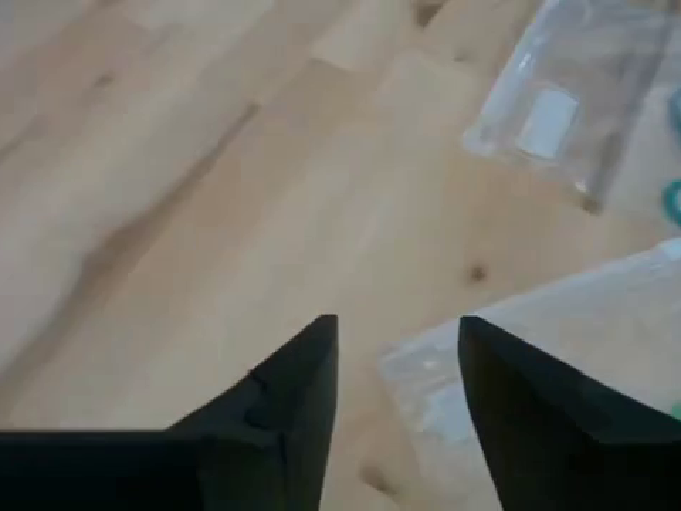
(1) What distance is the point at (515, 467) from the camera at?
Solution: It's 76 millimeters away.
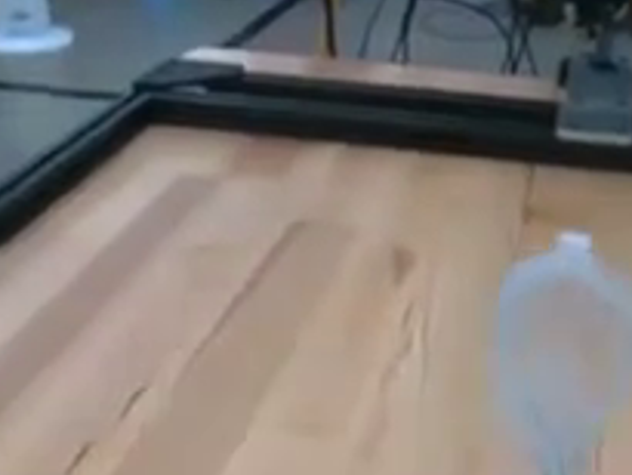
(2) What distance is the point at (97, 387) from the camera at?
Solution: It's 442 millimeters away.
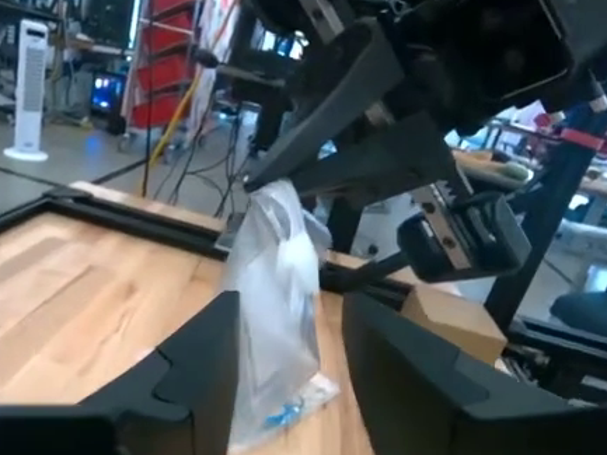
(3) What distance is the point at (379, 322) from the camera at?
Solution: It's 88 millimeters away.
